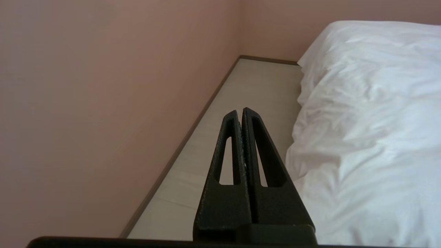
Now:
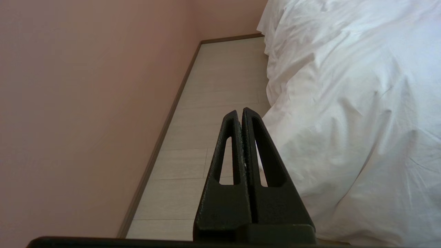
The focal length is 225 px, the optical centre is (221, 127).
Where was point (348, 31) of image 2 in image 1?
[383, 147]
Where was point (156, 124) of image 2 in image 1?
[175, 142]
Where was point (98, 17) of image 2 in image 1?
[145, 46]
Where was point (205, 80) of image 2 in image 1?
[234, 101]
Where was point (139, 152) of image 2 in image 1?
[151, 171]
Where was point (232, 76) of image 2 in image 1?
[261, 105]
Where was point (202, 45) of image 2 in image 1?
[239, 60]
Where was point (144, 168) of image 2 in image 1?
[152, 186]
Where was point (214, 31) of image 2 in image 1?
[256, 49]
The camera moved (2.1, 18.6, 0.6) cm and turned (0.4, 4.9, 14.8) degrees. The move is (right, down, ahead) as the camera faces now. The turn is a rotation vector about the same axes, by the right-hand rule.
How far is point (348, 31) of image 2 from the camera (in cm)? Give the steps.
In image 1: (383, 147)
Lens distortion: small
Without the rotation = (383, 147) rotated by (-0.4, -4.9, -14.8) degrees = (356, 110)
Parallax in y = 110 - 31 = 79 px
Pixels from centre = 110 - 127 = -17 px
Depth = (focal length * move down - pixels from centre * move ahead) / parallax = (225 * 18.6 - (-17) * 0.6) / 79 = (4185 - (-10.2)) / 79 = 4195.2 / 79 = 53.1 cm
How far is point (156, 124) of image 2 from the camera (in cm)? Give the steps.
In image 1: (175, 142)
Lens distortion: small
Without the rotation = (175, 142) rotated by (-0.4, -4.9, -14.8) degrees = (160, 158)
Parallax in y = 158 - 124 = 34 px
Pixels from centre = 158 - 127 = 31 px
Depth = (focal length * move down - pixels from centre * move ahead) / parallax = (225 * 18.6 - 31 * 0.6) / 34 = (4185 - 18.6) / 34 = 4166.4 / 34 = 122.5 cm
